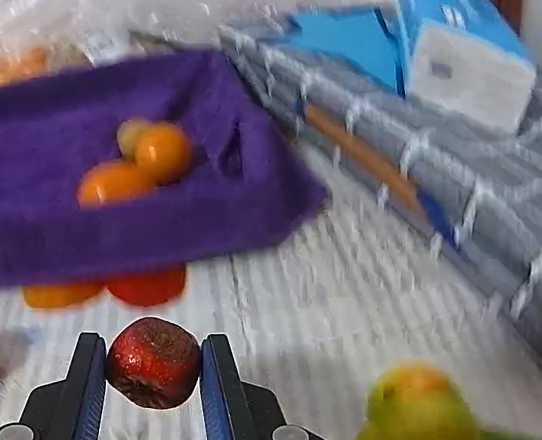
depth of the small dark red fruit at x=154, y=364
(Unit: millimeters) Roughly is fine. 107 millimetres
Can you tell how far pixel x=354, y=24 is from the camera, in millimeters? Roughly is fine. 380 millimetres
camera distance: pixel x=420, y=58 less than pixel x=425, y=393? No
Camera-wise, pixel x=173, y=48 or pixel x=302, y=326, which is closer? Pixel x=302, y=326
Let me know the depth of pixel x=100, y=193. (Unit: millimeters) Roughly is fine. 213 millimetres
